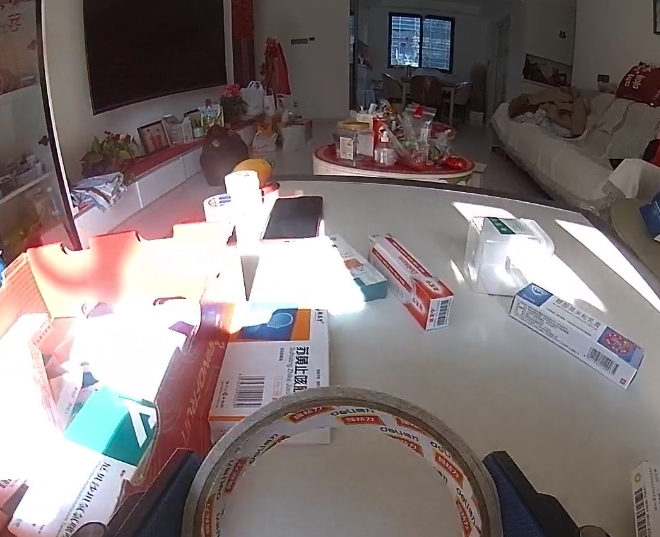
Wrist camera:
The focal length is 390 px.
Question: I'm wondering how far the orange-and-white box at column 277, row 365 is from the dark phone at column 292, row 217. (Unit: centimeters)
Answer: 31.7

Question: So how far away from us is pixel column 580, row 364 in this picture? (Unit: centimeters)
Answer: 28.9

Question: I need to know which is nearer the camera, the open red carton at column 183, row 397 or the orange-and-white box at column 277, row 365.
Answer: open red carton

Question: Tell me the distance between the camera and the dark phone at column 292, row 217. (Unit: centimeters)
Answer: 54.3

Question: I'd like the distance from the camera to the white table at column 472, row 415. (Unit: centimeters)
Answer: 24.8

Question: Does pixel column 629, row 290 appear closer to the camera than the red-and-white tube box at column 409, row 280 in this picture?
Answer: No

